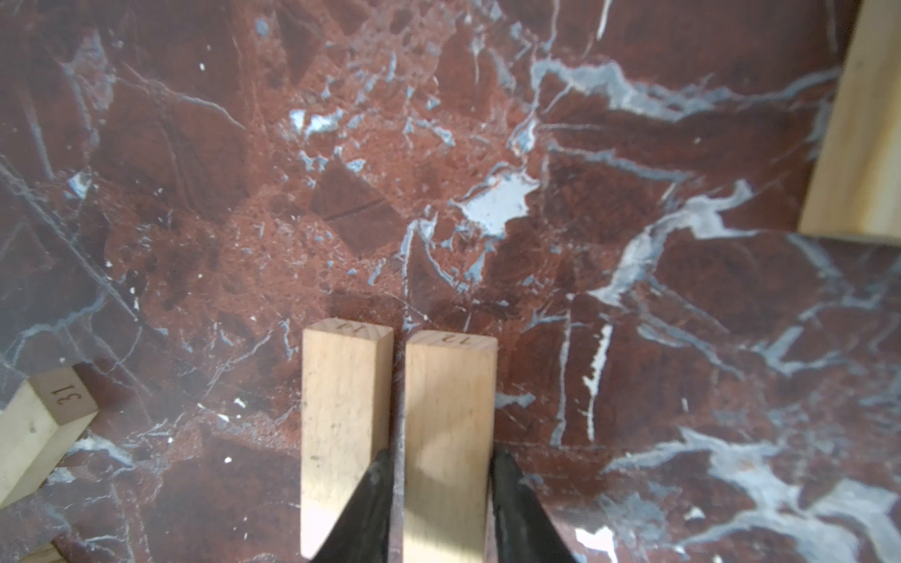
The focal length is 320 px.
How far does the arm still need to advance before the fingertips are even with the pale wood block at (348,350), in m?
0.014 metres
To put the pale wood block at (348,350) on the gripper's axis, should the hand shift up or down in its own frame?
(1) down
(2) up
(2) up
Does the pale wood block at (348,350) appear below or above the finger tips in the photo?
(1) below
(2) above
(2) above
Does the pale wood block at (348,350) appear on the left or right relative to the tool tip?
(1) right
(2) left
(2) left
